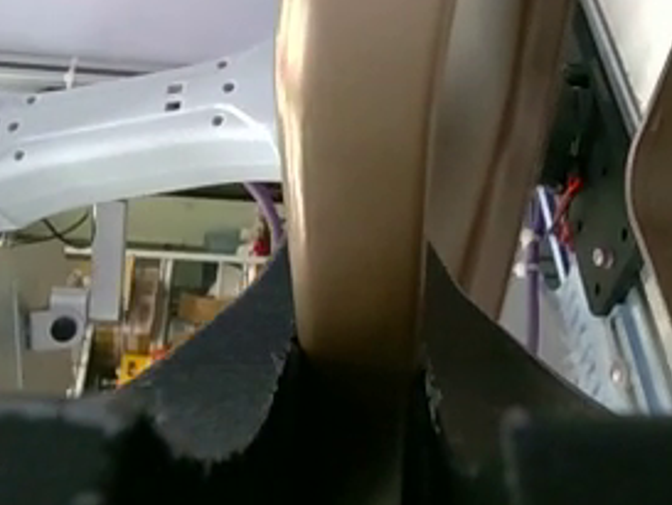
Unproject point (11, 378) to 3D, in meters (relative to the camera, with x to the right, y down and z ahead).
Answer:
(-0.275, 0.104, 0.849)

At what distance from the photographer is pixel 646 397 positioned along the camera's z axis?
42.2 centimetres

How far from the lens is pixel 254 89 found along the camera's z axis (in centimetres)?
46.0

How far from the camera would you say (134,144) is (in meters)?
0.471

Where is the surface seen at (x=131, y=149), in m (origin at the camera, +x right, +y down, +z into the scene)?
(-0.099, -0.051, 0.473)

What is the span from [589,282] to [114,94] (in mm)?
254

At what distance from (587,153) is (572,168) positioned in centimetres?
1.1

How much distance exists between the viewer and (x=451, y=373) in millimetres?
92

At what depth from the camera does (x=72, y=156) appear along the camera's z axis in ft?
1.580

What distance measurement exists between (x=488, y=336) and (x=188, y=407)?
0.034 m

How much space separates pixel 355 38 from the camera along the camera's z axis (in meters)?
0.072

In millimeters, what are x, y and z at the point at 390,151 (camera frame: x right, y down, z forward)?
(4, -8, 76)

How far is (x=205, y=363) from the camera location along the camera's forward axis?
0.095 meters

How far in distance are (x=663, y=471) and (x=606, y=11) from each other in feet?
1.588

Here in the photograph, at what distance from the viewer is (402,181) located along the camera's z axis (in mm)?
78

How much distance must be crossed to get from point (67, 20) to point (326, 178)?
758mm

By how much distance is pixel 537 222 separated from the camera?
56.7cm

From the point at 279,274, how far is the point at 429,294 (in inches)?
0.79
